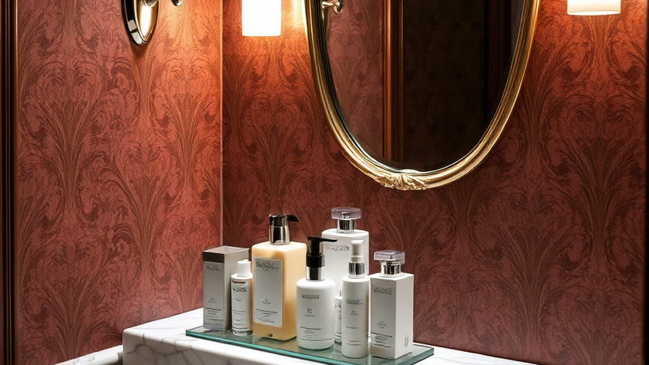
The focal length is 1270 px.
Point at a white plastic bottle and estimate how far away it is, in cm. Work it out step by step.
Position in the image: (356, 304)
Opposite edges: (354, 356), (357, 238)
Size in pixels = sqrt((357 - 354)^2 + (356 - 238)^2) = 118 px
Real size: about 16.0 cm
Depth = focal length * real size / size in pixels = 1270 * 16.0 / 118 = 172.2 cm
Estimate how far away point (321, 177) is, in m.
1.974
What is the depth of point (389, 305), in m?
1.700
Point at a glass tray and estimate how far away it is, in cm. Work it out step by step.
Position in the image: (317, 356)
Opposite edges: (186, 330), (429, 356)
Size in pixels = sqrt((429 - 186)^2 + (356 - 330)^2) = 244 px
Real size: about 33.4 cm
Depth = focal length * real size / size in pixels = 1270 * 33.4 / 244 = 173.8 cm
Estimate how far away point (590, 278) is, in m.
1.691
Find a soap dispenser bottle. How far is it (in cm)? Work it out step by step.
Position in the image: (277, 280)
Opposite edges: (272, 337), (281, 214)
Size in pixels = sqrt((281 - 272)^2 + (337 - 214)^2) = 123 px
Real size: about 17.6 cm
Depth = focal length * real size / size in pixels = 1270 * 17.6 / 123 = 181.7 cm
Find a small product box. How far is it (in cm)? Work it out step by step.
Position in the image: (220, 283)
Opposite edges: (213, 328), (225, 245)
Size in pixels = sqrt((225 - 213)^2 + (328 - 245)^2) = 84 px
Real size: about 12.4 cm
Depth = focal length * real size / size in pixels = 1270 * 12.4 / 84 = 187.5 cm
